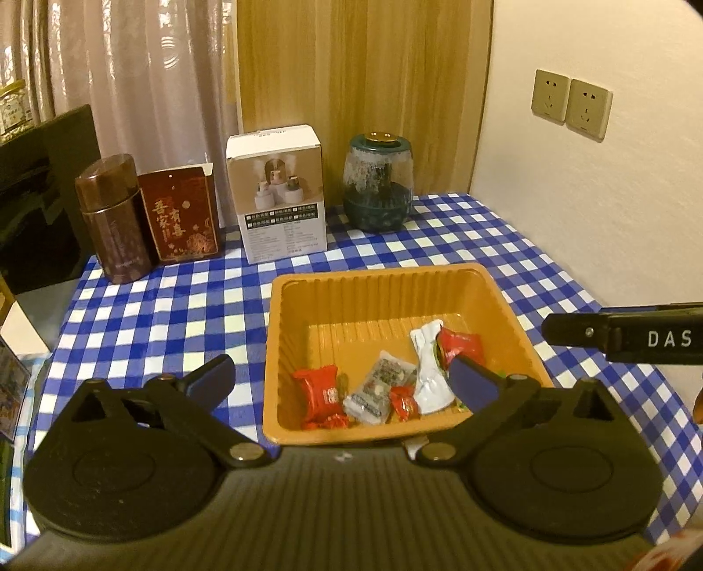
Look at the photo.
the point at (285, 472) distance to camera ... 5.4 cm
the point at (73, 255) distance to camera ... 56.2 cm
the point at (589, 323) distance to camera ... 13.4 cm
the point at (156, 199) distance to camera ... 42.5 cm
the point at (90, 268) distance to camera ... 48.5 cm
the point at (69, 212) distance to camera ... 51.2 cm
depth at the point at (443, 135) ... 62.2 cm
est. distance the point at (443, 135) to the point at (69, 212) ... 82.3 cm
